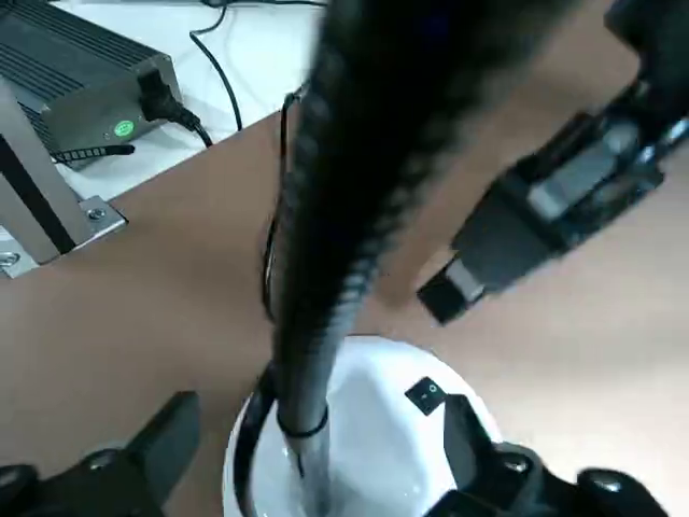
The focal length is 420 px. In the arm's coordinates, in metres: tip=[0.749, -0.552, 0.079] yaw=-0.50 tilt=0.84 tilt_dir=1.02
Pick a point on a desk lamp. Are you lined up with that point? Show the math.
Desk lamp: pixel (398, 463)
Spot straight below the gripper: (323, 454)
Error right in the picture ≈ 0.037 m
Error up in the picture ≈ -0.005 m
Picture right, in the arm's axes = (cos(yaw), sin(yaw)) = (cos(-0.50), sin(-0.50)) = (0.878, -0.479)
Picture up, in the arm's axes = (-sin(yaw), cos(yaw)) = (0.479, 0.878)
Move = error right * picture right + error up * picture up = 0.037 * (0.878, -0.479) + (-0.005) * (0.479, 0.878) = (0.030, -0.022) m
New position = tip + move = (0.749, -0.552) + (0.030, -0.022) = (0.779, -0.574) m
Distance to move = sqrt(0.030^2 + (-0.022)^2) = 0.037 m
Lined up (within 0.02 m)? 0.037 >= 0.02, so no
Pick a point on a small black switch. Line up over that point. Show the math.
Small black switch: pixel (424, 396)
Spot straight below the gripper: (323, 454)
Error right in the picture ≈ 0.052 m
Error up in the picture ≈ 0.027 m
Picture right, in the arm's axes = (cos(yaw), sin(yaw)) = (cos(-0.50), sin(-0.50)) = (0.878, -0.479)
Picture up, in the arm's axes = (-sin(yaw), cos(yaw)) = (0.479, 0.878)
Move = error right * picture right + error up * picture up = 0.052 * (0.878, -0.479) + 0.027 * (0.479, 0.878) = (0.059, -0.001) m
New position = tip + move = (0.749, -0.552) + (0.059, -0.001) = (0.808, -0.553) m
Distance to move = sqrt(0.059^2 + (-0.001)^2) = 0.059 m
Lined up to begin with (within 0.02 m)? 0.059 >= 0.02, so no
